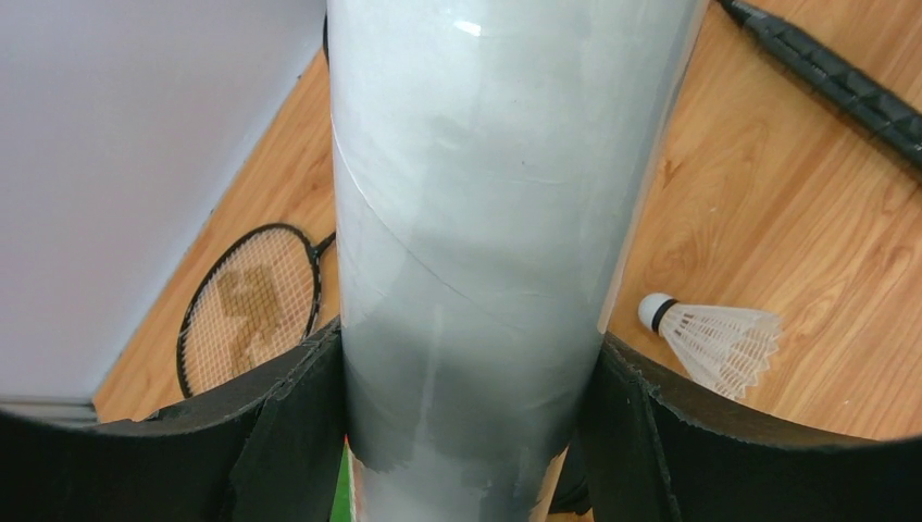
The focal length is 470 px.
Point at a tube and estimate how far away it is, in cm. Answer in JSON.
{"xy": [503, 97], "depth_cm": 6.4}
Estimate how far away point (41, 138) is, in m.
0.503
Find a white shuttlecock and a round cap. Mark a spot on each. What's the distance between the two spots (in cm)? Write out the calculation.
White shuttlecock: pixel (721, 337), depth ≈ 26.0 cm
Round cap: pixel (655, 299), depth ≈ 31.1 cm
Gap in the image plane ≈ 2.5 cm
Depth gap = 31.1 - 26.0 = 5.1 cm
Straight-line distance = sqrt(gap in the image plane^2 + depth gap^2) = sqrt(2.5^2 + 5.1^2) = 5.7 cm
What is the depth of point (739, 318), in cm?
26.2
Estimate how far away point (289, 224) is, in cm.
55.0
